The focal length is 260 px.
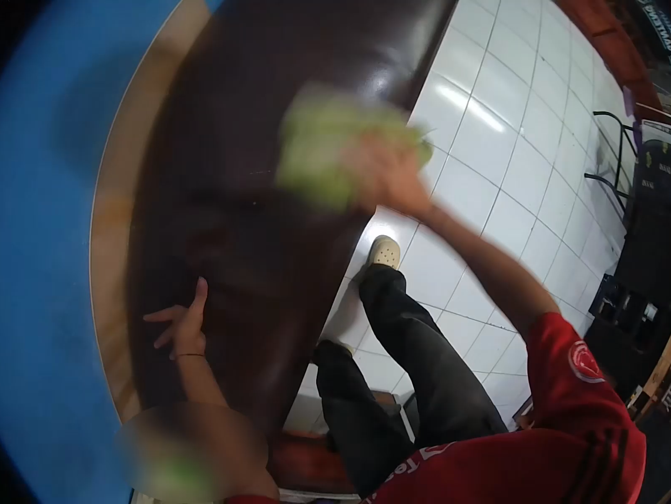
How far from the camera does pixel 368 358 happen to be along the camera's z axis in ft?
3.607

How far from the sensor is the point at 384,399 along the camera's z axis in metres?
1.077

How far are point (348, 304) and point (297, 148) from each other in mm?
795

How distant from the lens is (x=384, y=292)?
855 millimetres

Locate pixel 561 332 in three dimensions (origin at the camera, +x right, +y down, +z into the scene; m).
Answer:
(0.242, 0.086, 0.188)

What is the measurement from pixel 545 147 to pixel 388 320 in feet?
3.738

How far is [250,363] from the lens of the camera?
1.715ft

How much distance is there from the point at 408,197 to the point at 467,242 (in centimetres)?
10.7

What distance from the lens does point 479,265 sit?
0.308 metres

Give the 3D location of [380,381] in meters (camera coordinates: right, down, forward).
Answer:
(0.216, 0.640, 1.143)

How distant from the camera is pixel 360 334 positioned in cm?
106.0

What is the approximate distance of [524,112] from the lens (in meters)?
0.841

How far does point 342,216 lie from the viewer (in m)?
0.385

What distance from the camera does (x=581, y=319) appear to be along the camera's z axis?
1.253 m

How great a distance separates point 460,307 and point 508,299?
3.000ft

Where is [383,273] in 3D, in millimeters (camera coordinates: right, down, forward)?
(167, 75, 894)
